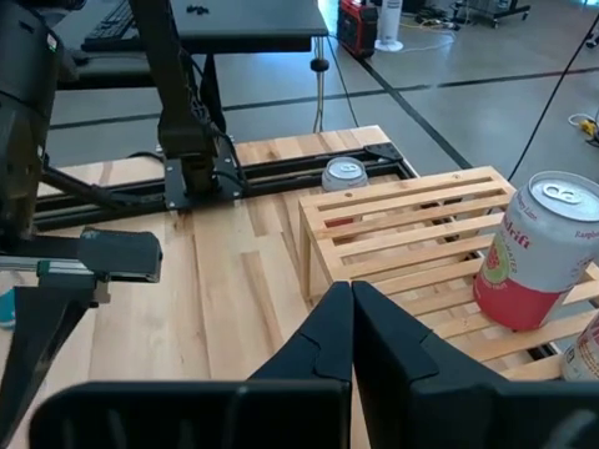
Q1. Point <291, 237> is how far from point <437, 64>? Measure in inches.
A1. About 135.0 inches apart.

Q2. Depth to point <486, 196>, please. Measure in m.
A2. Maybe 0.475 metres.

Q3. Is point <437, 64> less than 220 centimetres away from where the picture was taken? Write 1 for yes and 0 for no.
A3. 0

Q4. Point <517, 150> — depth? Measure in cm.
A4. It's about 246.9 centimetres away.

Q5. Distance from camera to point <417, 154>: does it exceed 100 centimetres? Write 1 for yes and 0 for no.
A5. 1

